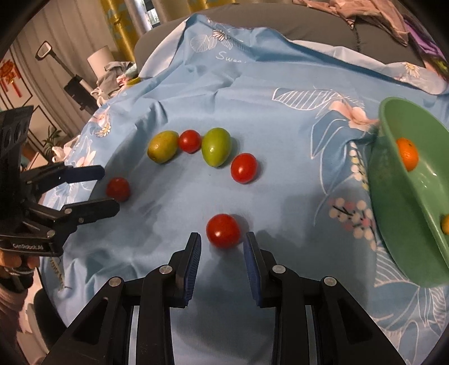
Does a band rising from the image's bottom edge touch the cherry tomato at <222, 228> before it touches the green oval fruit at <215, 145>?
Answer: yes
If a printer prints this photo starting from its bottom edge, which of the cherry tomato at <222, 228> or the green oval fruit at <215, 145> gets printed first?
Answer: the cherry tomato
